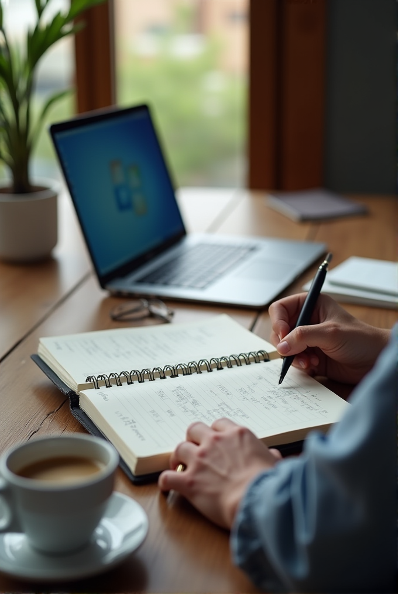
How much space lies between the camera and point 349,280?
1235 mm

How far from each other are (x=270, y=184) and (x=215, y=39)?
1.85 feet

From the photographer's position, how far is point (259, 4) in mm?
2369

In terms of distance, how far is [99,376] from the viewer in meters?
0.83

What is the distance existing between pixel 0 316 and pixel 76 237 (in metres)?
0.52

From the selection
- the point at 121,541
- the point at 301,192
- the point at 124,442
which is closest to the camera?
the point at 121,541

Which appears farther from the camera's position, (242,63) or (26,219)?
(242,63)

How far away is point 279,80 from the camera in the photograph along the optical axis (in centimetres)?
246

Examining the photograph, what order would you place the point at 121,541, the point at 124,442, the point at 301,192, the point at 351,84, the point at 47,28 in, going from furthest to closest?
the point at 351,84 > the point at 301,192 > the point at 47,28 > the point at 124,442 > the point at 121,541

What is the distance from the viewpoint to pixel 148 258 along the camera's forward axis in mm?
1388

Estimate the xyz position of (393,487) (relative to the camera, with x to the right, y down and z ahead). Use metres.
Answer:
(0.14, 0.13, 0.50)

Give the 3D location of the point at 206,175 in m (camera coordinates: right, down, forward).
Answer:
(0.03, -0.47, 2.74)

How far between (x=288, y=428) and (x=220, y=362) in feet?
0.62

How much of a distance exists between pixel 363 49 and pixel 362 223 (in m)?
0.90

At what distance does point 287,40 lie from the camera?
7.80ft

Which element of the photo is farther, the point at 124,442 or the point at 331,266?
the point at 331,266

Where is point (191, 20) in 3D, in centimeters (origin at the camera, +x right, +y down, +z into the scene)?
(-3, -101, 257)

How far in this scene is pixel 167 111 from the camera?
269 centimetres

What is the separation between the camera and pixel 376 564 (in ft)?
1.66

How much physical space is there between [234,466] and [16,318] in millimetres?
634

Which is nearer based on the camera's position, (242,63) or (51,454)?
(51,454)

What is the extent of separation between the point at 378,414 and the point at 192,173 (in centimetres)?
234

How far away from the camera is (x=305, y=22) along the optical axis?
2.35m
